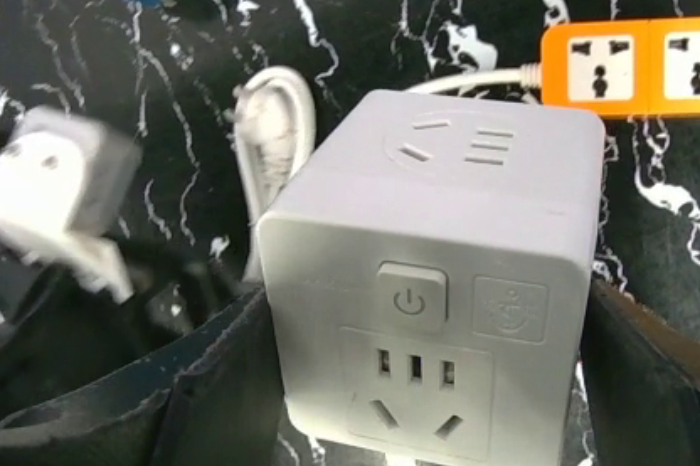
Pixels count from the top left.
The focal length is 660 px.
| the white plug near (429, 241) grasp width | 2.2 inches |
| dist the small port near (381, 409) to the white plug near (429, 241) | 1.7 inches |
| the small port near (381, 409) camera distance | 5.1 inches |
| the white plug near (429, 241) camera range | 4.2 inches |
